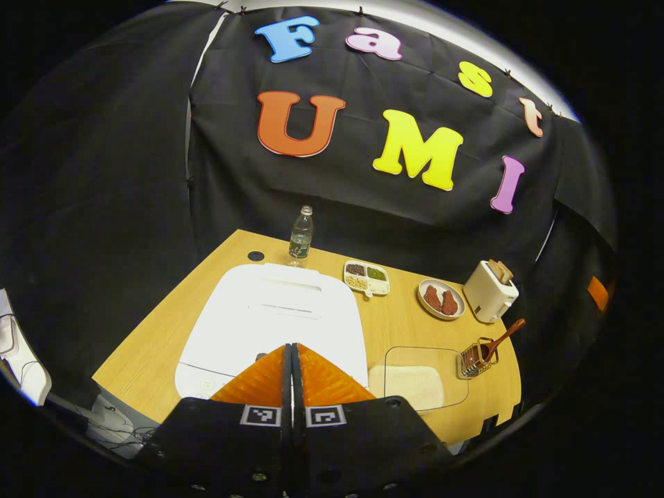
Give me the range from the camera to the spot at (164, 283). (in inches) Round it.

It's 32 in away.

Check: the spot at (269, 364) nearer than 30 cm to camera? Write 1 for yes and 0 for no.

1

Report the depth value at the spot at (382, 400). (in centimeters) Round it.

Roughly 7 cm.

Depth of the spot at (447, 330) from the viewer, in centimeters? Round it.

Maybe 56 cm.

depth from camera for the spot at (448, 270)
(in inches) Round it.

I'd estimate 36 in.

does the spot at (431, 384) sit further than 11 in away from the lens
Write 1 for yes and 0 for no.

1

